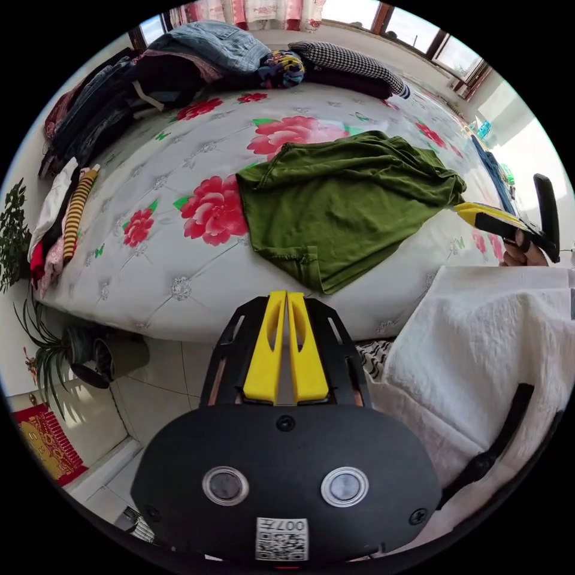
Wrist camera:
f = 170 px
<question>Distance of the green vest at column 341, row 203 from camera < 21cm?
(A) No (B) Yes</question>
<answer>A</answer>
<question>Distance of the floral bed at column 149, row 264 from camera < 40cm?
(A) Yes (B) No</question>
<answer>A</answer>
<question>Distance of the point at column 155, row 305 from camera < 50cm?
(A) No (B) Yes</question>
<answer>B</answer>
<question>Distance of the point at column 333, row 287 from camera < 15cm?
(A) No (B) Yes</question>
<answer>A</answer>
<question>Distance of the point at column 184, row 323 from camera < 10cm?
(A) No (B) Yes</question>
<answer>A</answer>
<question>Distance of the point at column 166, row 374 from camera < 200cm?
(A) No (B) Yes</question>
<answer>B</answer>
